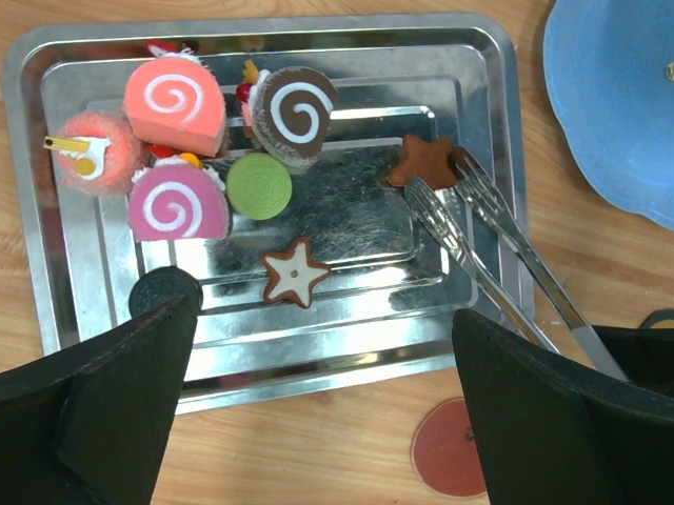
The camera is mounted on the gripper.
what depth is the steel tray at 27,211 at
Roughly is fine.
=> 280mm.
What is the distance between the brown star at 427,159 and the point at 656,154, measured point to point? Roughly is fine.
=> They're about 207mm apart.
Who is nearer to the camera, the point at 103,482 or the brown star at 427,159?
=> The point at 103,482, I think.
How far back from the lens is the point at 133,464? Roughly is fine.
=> Close to 103mm.
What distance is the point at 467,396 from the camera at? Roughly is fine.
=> About 135mm.
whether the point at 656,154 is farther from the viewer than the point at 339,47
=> yes
